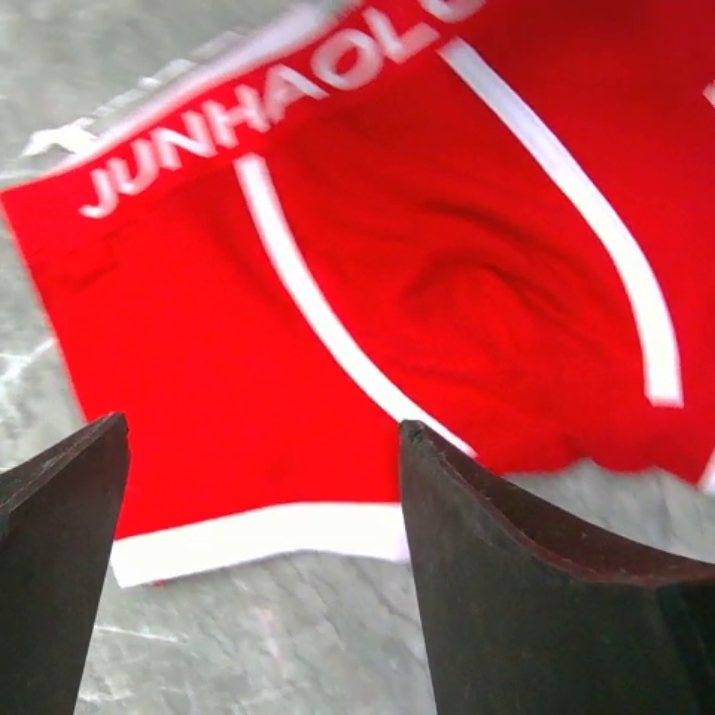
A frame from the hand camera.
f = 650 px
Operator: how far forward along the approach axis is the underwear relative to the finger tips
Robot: 10.2 cm
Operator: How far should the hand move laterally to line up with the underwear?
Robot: right by 8.6 cm
